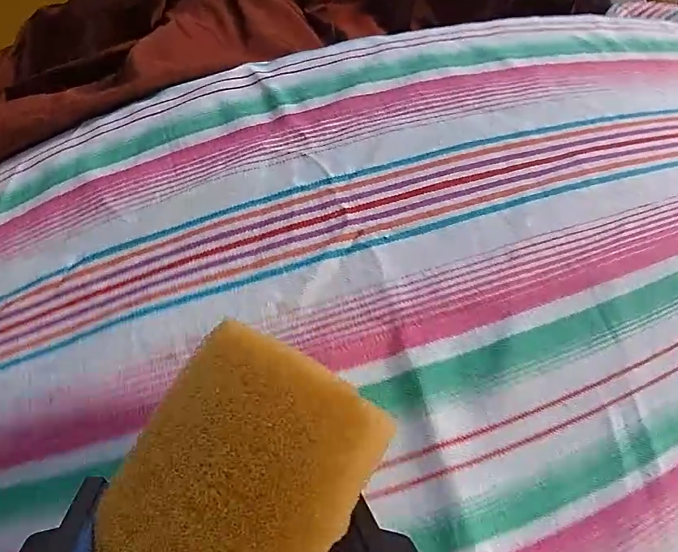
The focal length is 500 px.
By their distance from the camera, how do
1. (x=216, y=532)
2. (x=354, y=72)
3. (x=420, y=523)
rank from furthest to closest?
(x=354, y=72), (x=420, y=523), (x=216, y=532)

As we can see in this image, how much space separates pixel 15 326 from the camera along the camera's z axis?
0.16m

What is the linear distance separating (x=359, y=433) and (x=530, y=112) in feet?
0.59

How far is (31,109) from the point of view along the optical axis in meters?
0.21

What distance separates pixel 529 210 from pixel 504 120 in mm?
48

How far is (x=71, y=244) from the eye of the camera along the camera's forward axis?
6.95 inches

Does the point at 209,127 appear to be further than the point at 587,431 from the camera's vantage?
Yes

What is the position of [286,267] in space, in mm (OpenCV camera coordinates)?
(-18, -3, 171)

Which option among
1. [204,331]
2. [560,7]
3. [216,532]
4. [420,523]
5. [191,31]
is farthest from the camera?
[560,7]

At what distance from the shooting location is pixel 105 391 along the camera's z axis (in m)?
0.15

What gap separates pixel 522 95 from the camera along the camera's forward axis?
21.4cm

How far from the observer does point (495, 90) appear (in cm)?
21.5

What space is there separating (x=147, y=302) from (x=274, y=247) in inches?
1.92

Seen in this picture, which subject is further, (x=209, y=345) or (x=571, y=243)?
(x=571, y=243)

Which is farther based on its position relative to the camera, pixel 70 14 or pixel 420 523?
pixel 70 14

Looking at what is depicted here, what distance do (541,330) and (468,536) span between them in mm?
71

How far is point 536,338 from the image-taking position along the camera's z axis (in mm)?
159

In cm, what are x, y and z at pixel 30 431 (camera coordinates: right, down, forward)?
(-10.5, 5.2, 14.1)

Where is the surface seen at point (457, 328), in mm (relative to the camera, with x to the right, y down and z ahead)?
(39, 16, 161)

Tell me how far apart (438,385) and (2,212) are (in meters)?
0.20

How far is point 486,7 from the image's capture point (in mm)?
346

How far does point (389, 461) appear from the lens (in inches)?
5.54

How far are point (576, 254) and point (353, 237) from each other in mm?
86
